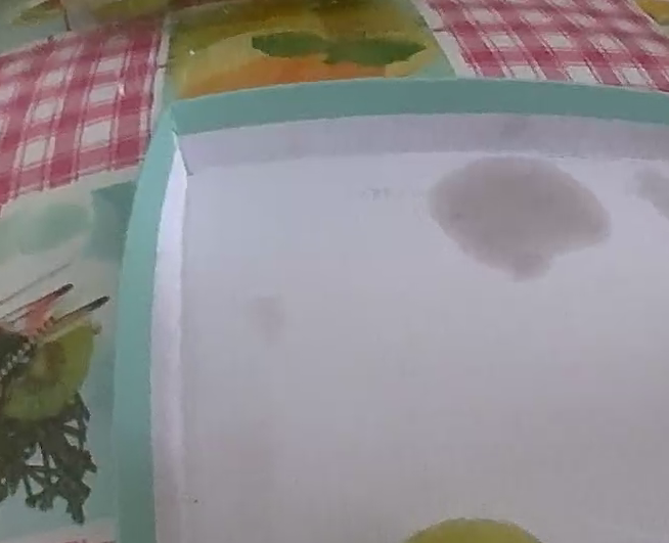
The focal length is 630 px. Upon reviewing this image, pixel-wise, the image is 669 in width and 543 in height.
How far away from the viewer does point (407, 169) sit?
0.700 ft

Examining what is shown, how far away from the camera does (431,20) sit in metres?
0.277

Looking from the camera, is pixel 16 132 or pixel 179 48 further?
pixel 179 48

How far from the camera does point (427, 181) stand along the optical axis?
0.211 m

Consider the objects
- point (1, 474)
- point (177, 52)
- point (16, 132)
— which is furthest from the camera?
point (177, 52)

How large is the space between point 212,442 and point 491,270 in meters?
0.098

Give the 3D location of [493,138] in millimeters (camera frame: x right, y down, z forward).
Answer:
(53, -48, 214)

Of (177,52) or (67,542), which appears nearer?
(67,542)

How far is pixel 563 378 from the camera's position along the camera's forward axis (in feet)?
0.559

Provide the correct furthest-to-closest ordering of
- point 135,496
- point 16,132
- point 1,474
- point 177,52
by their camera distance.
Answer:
1. point 177,52
2. point 16,132
3. point 1,474
4. point 135,496

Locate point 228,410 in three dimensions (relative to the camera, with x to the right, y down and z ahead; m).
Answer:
(-0.029, 0.037, 0.167)

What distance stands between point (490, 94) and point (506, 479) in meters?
0.124

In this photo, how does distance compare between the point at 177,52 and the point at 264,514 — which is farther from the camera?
the point at 177,52

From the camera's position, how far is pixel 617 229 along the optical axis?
0.661 ft

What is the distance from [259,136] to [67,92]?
11.3 cm

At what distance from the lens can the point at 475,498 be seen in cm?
15.2

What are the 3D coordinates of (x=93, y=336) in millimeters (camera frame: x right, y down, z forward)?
(-76, 17, 188)

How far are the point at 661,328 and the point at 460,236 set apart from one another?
0.071 metres

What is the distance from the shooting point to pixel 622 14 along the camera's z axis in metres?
0.303

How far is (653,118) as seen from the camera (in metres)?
0.208

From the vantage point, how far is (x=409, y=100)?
7.91 inches

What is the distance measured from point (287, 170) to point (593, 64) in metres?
0.147

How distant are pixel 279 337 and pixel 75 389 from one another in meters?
0.066
